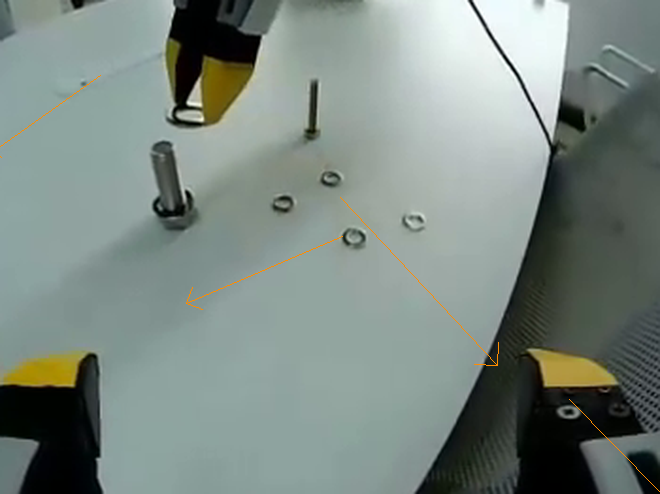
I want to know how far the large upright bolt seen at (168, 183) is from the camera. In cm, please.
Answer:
26.6
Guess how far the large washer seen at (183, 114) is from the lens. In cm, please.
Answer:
24.7
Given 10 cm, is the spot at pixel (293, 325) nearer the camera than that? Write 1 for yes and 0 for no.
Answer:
0
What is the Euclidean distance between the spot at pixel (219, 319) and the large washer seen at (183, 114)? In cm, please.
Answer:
13.9
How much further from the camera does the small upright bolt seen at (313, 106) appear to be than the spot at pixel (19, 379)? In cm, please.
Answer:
29.1
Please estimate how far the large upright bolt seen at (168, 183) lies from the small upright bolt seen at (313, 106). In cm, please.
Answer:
16.7
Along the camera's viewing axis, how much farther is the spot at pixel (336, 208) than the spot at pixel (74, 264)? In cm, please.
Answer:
6.7
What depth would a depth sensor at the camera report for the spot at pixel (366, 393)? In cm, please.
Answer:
21.6
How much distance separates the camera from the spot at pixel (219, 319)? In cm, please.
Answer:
24.0
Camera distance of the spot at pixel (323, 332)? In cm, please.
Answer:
24.1
